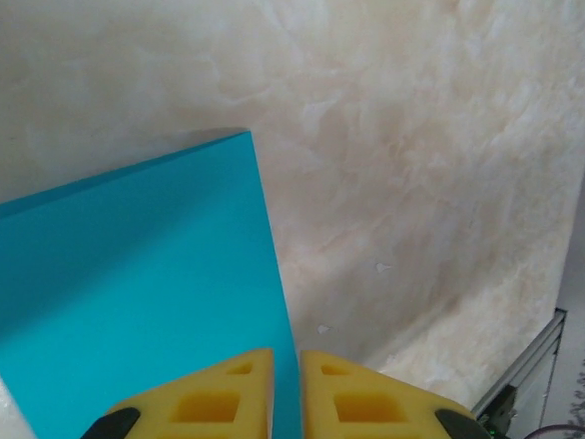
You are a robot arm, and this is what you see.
Looking at this photo, is the spot at pixel 167,165 farther from the camera than the spot at pixel 268,357? Reply YES or NO. -> YES
What depth does the camera see the spot at pixel 464,97 at? Use metres. -> 0.253
Is the spot at pixel 543,415 farther from the camera than the spot at pixel 8,410, or is it the other way around? -> spot at pixel 543,415
Distance from camera to the spot at pixel 140,389: does it exceed 0.056 m? Reply YES or NO. -> YES
